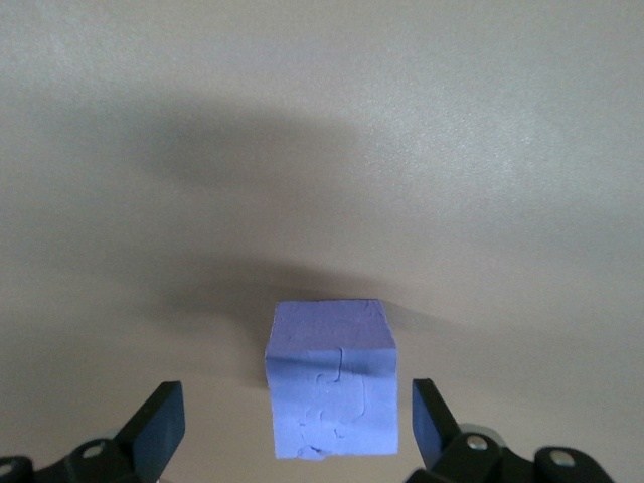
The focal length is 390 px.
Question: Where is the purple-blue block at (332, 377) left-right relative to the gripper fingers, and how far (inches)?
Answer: Right: 0.6 in.

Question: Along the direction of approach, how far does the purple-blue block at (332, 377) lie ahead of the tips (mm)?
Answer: 17 mm.

